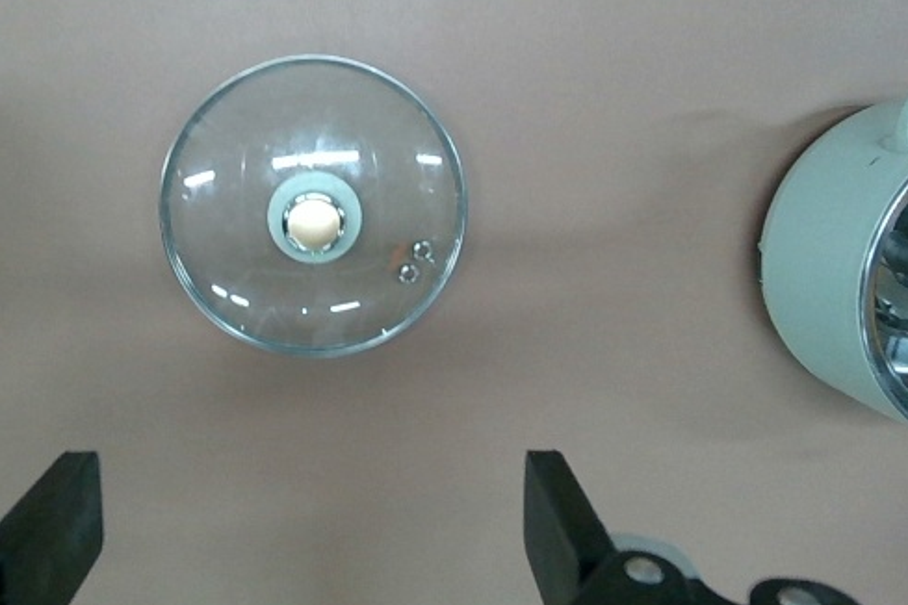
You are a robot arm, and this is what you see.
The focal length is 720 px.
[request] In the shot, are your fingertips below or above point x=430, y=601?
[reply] above
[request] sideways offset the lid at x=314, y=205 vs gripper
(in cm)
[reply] 2.4 cm to the left
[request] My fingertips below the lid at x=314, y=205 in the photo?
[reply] yes
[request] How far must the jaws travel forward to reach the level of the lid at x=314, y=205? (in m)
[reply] 0.365 m
